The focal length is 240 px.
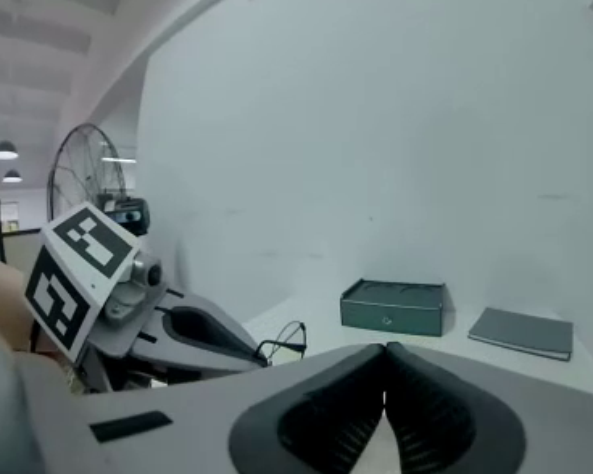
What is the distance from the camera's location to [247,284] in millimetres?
1093

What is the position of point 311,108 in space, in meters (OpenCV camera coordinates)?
(0.033, -0.440, 0.792)

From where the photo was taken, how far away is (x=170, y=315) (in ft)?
0.718

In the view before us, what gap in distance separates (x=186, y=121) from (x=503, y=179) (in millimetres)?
1483

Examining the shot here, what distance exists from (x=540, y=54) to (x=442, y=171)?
0.466m

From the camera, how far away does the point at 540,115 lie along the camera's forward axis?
36.9 cm

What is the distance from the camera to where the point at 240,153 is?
102.4 cm

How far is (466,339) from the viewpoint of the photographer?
1.448 feet

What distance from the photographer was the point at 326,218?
0.804m

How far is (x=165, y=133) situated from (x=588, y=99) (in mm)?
1961

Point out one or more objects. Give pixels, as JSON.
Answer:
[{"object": "dark green glasses case", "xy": [392, 310]}]

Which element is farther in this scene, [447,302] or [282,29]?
[282,29]

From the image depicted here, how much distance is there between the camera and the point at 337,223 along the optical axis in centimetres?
78.0

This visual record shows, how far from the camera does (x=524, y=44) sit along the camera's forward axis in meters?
0.354

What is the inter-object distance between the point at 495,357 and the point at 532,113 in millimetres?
621

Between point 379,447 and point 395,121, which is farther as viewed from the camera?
point 395,121

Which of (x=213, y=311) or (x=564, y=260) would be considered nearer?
(x=213, y=311)

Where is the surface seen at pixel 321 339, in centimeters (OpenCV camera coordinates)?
(5.4, 26.1, 60.6)
